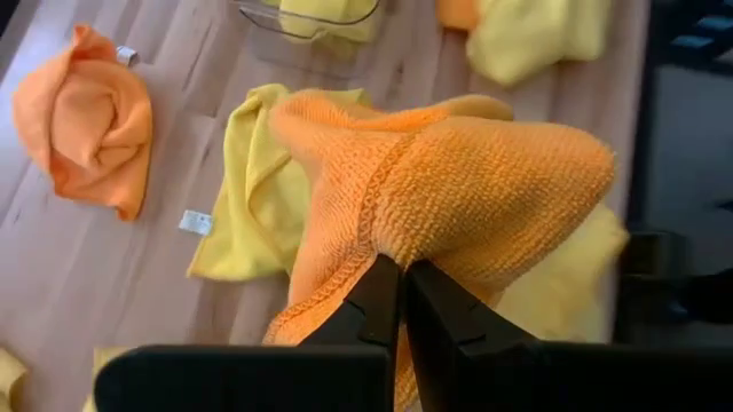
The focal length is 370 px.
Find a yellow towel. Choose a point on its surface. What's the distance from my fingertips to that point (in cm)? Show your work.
Where the fingertips would meet: at (403, 273), depth ~ 11.0 cm
Yellow towel: at (530, 33), depth ~ 37.8 cm
Forward = object depth - fingertip depth = 37.8 - 11.0 = 26.8 cm
Right of the fingertips ~ 15.6 cm
Down from the fingertips ~ -19.9 cm
Total distance = sqrt(forward**2 + right**2 + down**2) = sqrt(26.8**2 + 15.6**2 + (-19.9)**2) = 36.8 cm
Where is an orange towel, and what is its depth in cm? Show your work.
Position in the image: (83, 115)
Opposite edges: (43, 169), (145, 91)
Span in the image = sqrt((145 - 43)**2 + (169 - 91)**2) = 128 px
Physical span ~ 12.2 cm
Depth = focal length * physical span / span in the image = 370 * 12.2 / 128 = 35.3 cm
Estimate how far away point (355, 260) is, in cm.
11.1
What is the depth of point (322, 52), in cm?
42.7
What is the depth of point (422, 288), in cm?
8.2
